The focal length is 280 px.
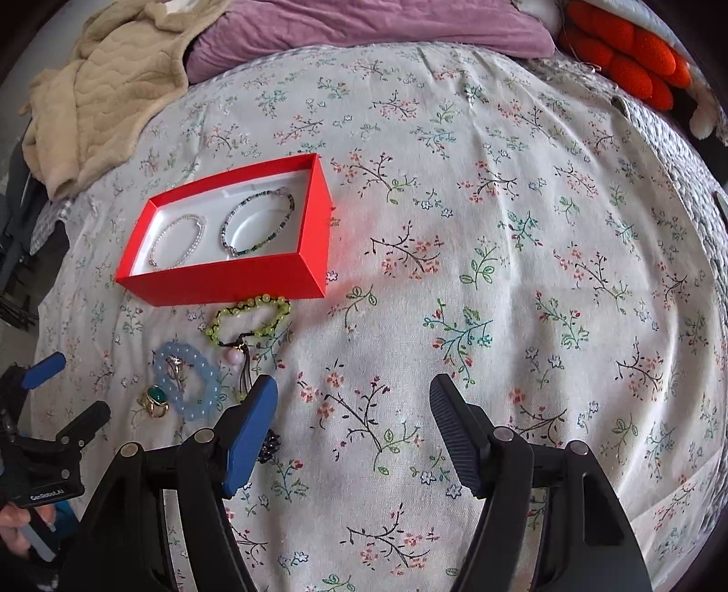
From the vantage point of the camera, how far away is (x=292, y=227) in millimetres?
179

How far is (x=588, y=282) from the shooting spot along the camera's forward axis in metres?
0.16

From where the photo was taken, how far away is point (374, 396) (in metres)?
0.16

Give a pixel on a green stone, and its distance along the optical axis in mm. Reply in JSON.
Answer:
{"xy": [157, 397], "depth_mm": 181}

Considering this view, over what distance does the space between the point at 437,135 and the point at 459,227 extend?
4.65 inches

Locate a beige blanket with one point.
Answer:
(108, 86)

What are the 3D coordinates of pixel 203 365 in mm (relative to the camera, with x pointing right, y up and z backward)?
(-117, -44, -190)

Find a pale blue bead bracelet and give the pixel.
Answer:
[186,382]

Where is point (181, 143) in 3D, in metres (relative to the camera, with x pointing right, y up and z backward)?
(-0.259, 0.244, -0.302)

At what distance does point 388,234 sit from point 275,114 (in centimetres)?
23.9

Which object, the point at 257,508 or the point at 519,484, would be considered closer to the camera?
the point at 519,484

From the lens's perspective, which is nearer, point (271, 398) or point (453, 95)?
point (271, 398)

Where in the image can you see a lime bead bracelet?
[248, 313]

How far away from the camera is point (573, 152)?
20.4cm

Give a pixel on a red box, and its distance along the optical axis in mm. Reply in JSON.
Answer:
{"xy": [218, 284], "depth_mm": 180}

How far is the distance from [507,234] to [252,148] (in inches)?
11.43

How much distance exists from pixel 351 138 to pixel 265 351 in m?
0.22

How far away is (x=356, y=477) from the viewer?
144 mm

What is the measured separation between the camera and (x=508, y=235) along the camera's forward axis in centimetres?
18.9

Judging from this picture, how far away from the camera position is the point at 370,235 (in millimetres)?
209

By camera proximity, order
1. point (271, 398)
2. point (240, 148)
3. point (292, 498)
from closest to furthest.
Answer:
point (271, 398) → point (292, 498) → point (240, 148)

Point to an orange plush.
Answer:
(624, 49)

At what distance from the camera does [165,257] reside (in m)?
0.20
